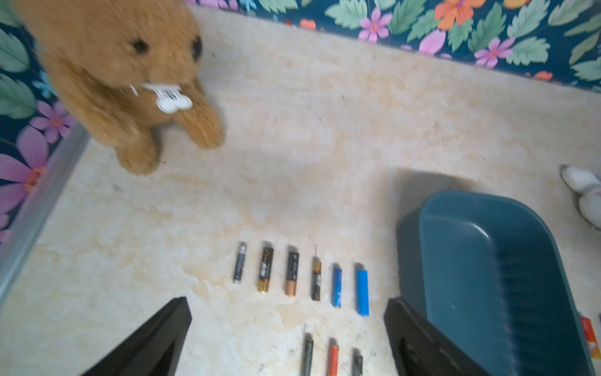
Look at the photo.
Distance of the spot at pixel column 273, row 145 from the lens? Approx. 327 mm
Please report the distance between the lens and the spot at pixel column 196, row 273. Approx. 261 mm
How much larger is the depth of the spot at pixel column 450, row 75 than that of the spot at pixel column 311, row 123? Approx. 73 mm
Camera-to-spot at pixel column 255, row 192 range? Approx. 301 mm
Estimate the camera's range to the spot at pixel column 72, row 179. Approx. 288 mm
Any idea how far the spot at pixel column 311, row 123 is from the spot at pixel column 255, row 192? Approx. 143 mm
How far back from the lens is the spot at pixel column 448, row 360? Approx. 62 mm
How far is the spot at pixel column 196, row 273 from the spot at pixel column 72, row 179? Approx. 215 mm
